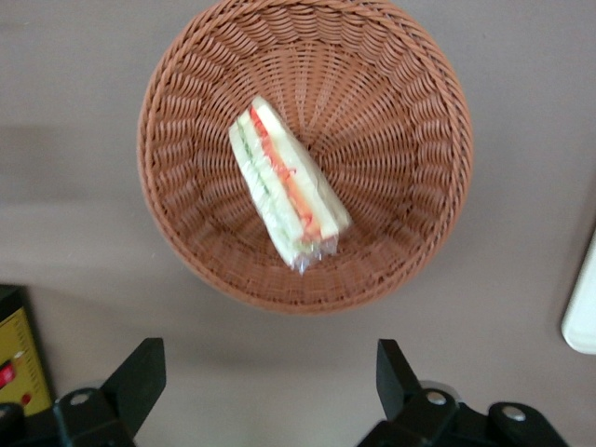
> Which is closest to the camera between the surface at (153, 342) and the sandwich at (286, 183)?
surface at (153, 342)
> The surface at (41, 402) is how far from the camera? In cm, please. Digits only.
48.2
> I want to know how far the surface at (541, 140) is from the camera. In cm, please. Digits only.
34.5
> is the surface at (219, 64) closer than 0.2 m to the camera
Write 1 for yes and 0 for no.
0
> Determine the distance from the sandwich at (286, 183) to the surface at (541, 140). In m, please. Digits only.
0.255
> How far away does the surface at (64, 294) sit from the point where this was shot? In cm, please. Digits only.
45.0
